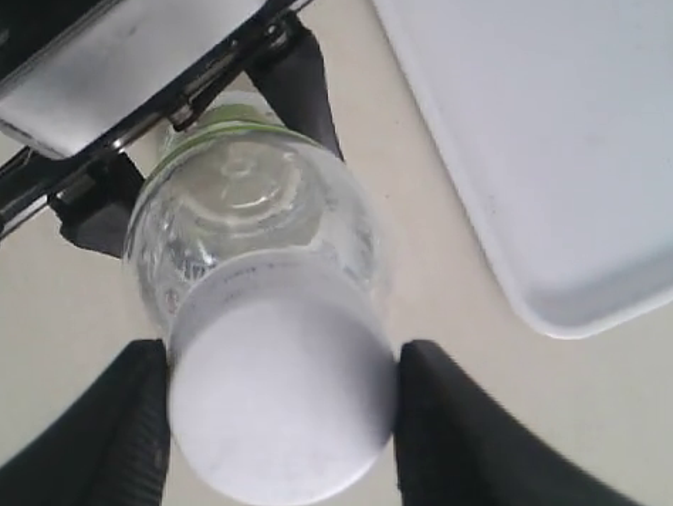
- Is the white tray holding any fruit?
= No, none is visible.
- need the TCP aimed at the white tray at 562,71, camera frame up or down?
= up
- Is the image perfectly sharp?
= No, the image is somewhat soft, with the nearest parts blurred.
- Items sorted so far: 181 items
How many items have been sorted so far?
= 181 items
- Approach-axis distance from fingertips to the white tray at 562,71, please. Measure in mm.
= 241
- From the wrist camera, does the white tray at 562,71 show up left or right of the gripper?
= right
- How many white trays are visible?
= There is one white tray.
